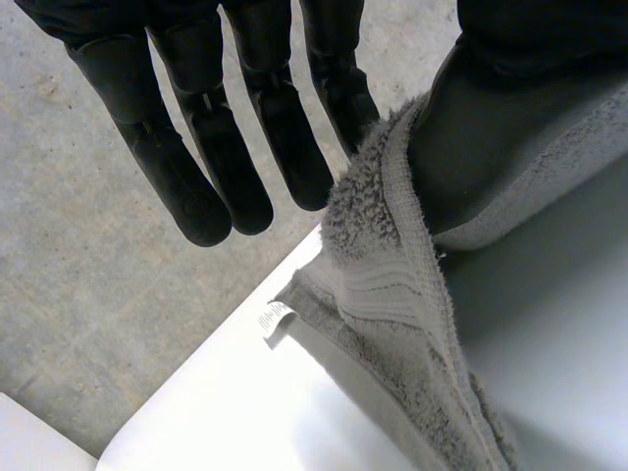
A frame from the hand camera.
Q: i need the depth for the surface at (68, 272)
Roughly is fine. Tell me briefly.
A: The depth at the surface at (68, 272) is 531 millimeters.
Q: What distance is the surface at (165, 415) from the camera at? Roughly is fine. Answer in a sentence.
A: From where the picture was taken, the surface at (165, 415) is about 478 millimeters away.
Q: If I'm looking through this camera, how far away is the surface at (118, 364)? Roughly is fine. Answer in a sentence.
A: Judging by eye, the surface at (118, 364) is 555 millimeters from the camera.
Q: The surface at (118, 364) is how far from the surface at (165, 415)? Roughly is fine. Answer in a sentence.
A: The direct distance between the surface at (165, 415) and the surface at (118, 364) works out to 131 millimeters.
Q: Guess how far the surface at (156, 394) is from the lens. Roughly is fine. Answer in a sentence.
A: The image puts the surface at (156, 394) at a depth of 561 millimeters.
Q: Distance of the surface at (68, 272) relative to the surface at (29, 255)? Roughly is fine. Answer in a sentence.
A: Going straight from the surface at (29, 255) to the surface at (68, 272) covers 51 millimeters.
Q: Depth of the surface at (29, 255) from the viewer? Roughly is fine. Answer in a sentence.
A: Relative to the camera, the surface at (29, 255) sits at a depth of 515 millimeters.
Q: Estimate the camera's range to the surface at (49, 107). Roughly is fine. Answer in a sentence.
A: The estimated depth of the surface at (49, 107) from the camera is 522 millimeters.
